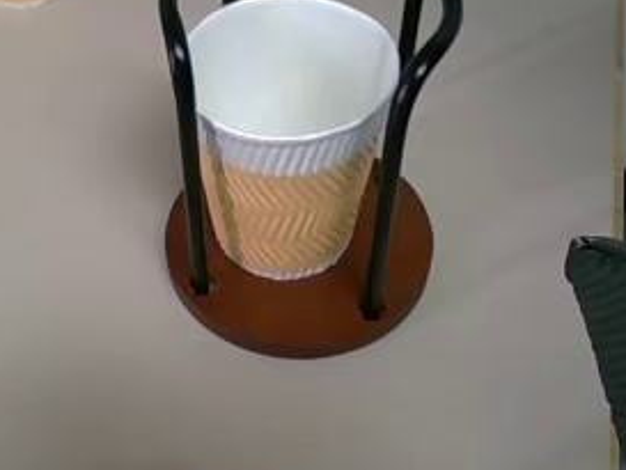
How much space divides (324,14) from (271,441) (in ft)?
0.478

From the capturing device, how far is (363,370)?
0.334 m

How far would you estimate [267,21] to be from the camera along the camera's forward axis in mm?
299

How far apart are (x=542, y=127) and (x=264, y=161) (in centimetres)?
16.8

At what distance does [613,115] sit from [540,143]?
3.7 cm

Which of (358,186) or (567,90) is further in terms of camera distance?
(567,90)

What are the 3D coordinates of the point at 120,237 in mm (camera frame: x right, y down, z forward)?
(-79, 1, 366)

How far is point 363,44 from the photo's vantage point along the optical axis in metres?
0.292

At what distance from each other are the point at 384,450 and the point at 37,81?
0.237 meters

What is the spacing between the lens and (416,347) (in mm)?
341

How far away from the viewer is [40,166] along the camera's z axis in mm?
387

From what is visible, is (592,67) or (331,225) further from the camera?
(592,67)

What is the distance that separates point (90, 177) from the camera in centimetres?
38.4

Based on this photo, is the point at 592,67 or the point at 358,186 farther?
the point at 592,67

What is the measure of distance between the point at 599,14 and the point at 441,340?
0.202 metres

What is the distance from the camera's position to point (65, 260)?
35.9cm

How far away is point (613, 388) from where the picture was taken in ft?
0.336

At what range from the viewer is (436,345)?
34.1 cm

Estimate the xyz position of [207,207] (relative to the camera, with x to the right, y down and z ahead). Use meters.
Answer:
(-0.041, -0.011, 0.346)

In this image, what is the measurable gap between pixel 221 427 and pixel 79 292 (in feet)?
0.264

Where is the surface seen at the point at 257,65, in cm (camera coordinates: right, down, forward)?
(-1.9, -5.7, 30.2)
